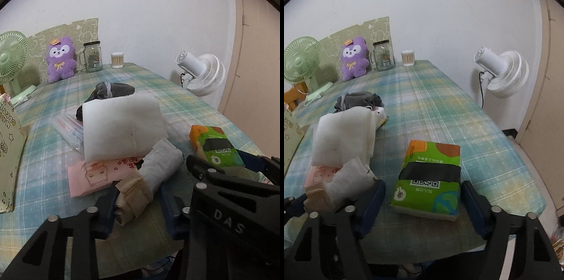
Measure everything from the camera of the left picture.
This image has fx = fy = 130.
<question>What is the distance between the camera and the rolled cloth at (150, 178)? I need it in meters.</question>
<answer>0.108m</answer>
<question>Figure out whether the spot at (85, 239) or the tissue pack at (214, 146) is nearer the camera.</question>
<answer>The spot at (85, 239)</answer>
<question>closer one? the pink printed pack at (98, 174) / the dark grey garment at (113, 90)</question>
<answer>The pink printed pack</answer>
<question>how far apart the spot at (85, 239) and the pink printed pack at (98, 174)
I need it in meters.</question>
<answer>0.081m</answer>
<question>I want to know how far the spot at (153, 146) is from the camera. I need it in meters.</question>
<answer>0.132m</answer>
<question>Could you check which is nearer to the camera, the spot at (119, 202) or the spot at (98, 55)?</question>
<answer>The spot at (119, 202)</answer>
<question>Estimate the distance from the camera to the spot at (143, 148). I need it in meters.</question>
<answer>0.133m</answer>
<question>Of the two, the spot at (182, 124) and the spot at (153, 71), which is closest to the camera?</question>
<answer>The spot at (182, 124)</answer>
